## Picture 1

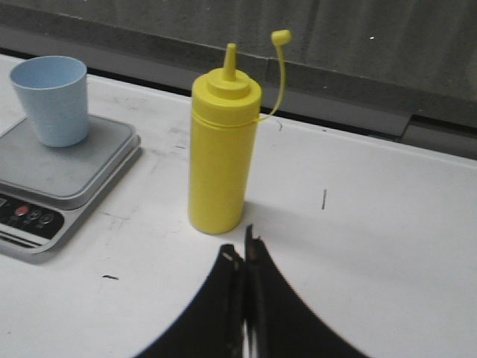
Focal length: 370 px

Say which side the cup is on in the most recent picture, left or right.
left
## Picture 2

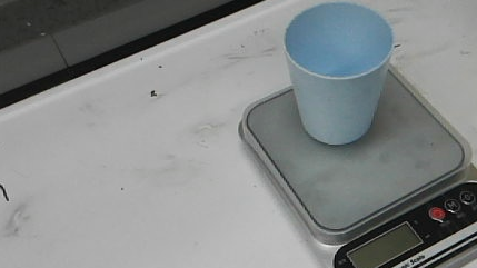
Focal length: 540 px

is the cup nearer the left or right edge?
right
